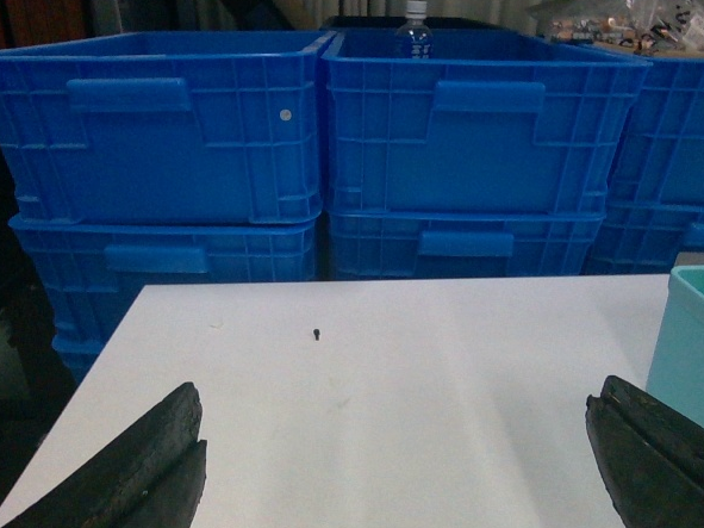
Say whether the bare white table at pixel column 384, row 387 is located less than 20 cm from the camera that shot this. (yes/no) no
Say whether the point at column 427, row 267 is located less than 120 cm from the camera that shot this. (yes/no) yes
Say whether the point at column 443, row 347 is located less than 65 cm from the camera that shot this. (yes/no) yes
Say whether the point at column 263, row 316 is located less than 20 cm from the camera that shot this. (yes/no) no
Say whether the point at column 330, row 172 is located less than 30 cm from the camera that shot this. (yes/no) no
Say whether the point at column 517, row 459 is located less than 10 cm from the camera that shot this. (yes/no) no
